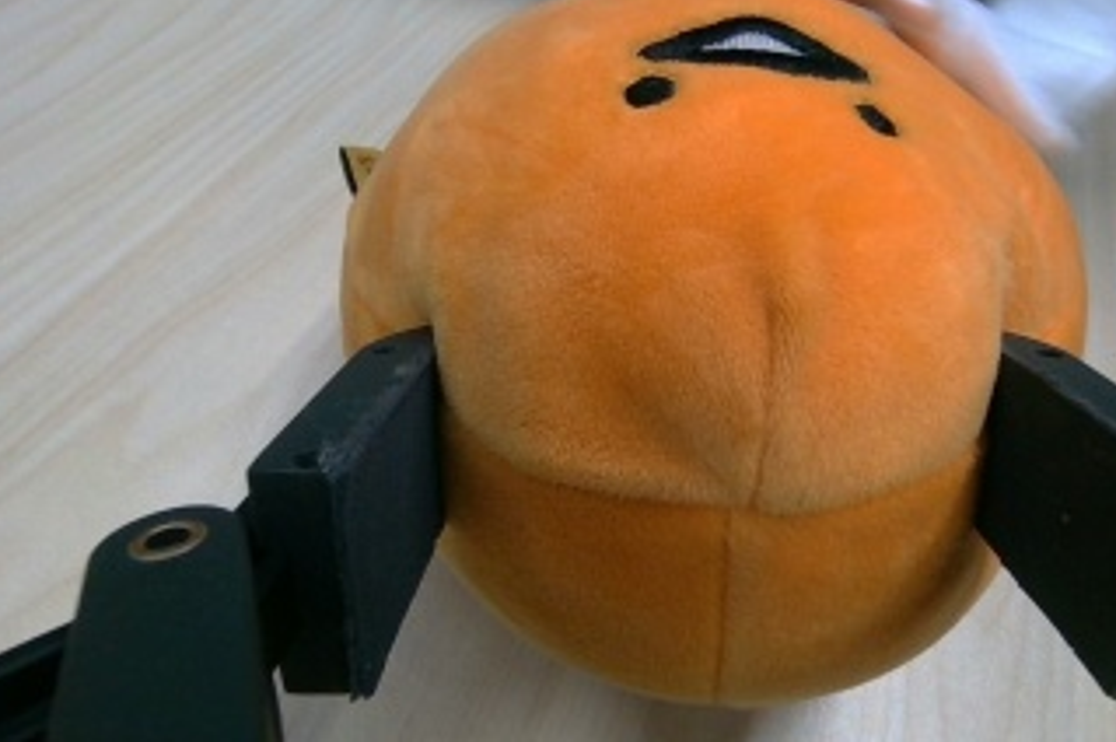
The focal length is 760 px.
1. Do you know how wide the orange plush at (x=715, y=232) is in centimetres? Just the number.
9.1
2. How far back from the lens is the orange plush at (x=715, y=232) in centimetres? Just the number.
7.4
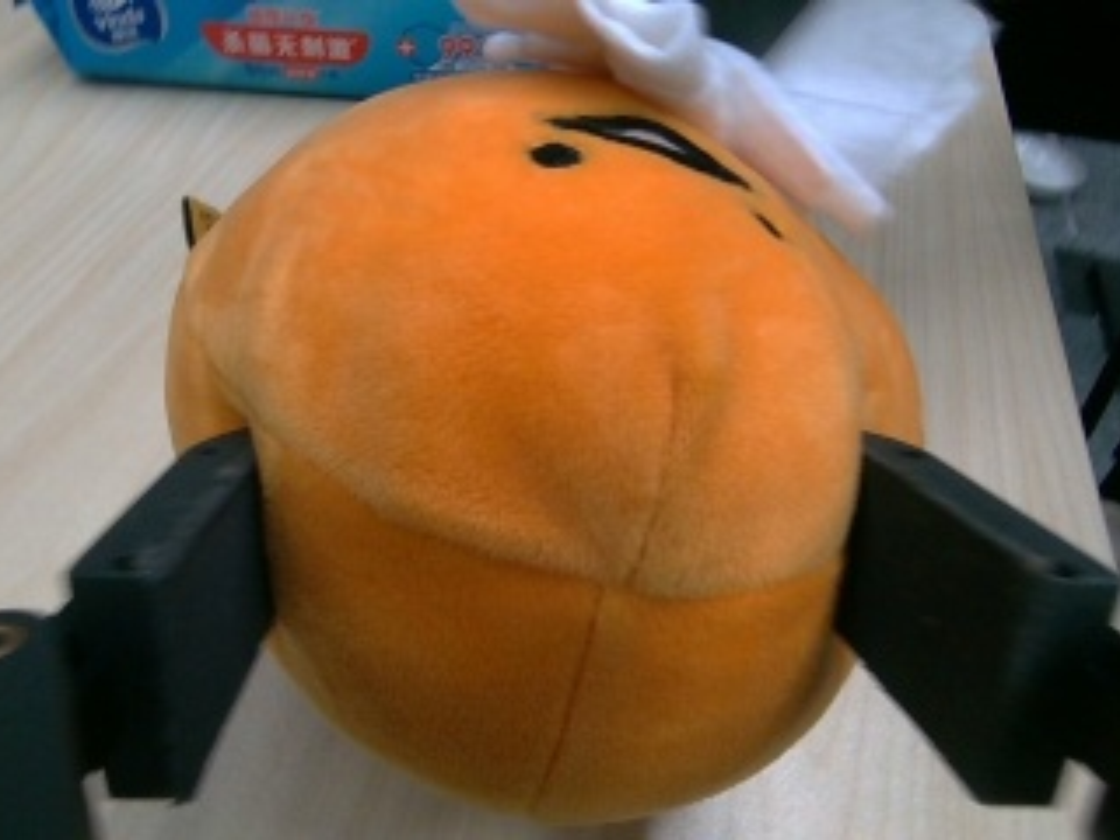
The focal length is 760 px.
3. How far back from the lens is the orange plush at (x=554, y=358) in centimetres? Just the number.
7.1
